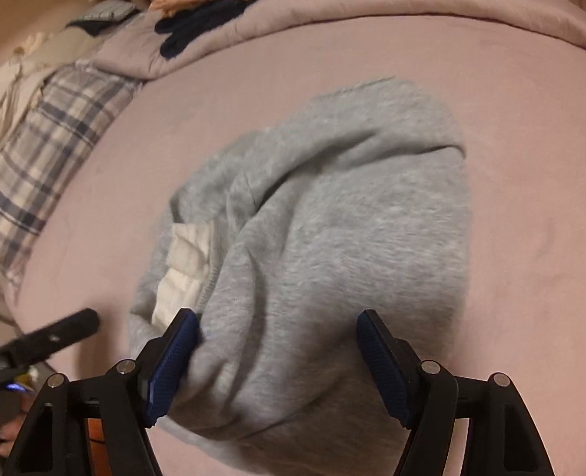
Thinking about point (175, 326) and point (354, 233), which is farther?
point (354, 233)

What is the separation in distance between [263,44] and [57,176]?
579mm

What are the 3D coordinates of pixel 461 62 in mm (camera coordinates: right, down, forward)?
(219, -224, 239)

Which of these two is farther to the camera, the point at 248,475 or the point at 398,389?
the point at 248,475

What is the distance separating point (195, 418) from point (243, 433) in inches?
0.95

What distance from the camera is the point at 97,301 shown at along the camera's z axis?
10.05 inches

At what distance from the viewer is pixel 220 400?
94 millimetres

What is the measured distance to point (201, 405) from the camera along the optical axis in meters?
0.092

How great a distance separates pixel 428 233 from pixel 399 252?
0.065 feet

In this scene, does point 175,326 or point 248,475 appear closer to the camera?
point 175,326

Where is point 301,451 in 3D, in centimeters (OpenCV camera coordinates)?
(0.6, 10.3, 9.9)

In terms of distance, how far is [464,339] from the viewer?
0.116 meters

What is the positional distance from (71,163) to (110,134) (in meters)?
0.129

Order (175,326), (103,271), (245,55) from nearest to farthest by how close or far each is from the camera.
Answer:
(175,326) < (103,271) < (245,55)

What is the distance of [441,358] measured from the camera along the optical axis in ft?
0.359

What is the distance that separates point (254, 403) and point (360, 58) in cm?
39.7

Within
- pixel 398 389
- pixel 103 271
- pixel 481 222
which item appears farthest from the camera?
pixel 103 271

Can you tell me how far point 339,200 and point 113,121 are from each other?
0.791 m

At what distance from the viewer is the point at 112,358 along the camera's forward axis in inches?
8.15

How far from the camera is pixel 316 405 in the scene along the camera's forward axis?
10.7 cm

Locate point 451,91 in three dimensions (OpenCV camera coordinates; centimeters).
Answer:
(16.9, -15.5, 21.8)

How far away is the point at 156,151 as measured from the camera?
1.193 ft

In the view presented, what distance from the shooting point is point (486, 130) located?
178 mm
